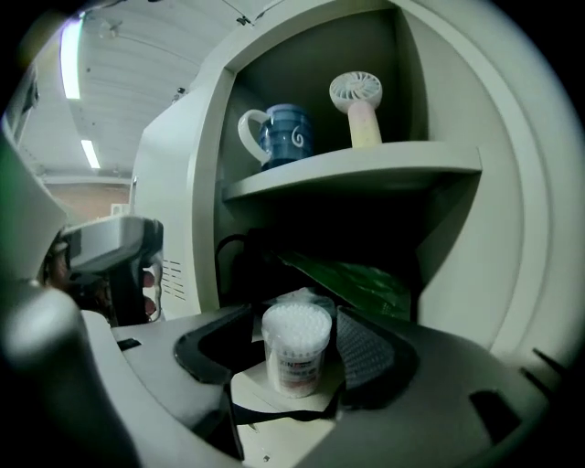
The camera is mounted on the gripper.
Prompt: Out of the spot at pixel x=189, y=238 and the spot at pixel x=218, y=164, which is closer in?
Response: The spot at pixel x=189, y=238.

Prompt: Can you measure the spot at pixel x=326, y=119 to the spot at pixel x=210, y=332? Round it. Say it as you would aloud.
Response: Forty-five centimetres.

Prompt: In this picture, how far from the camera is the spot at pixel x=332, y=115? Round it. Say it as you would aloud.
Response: Twenty-eight centimetres.

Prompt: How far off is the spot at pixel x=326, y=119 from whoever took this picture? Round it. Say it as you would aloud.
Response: Thirty centimetres.

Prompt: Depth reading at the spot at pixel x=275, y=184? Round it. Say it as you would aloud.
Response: Fourteen centimetres.

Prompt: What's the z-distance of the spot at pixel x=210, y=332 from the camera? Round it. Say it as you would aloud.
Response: Five centimetres.

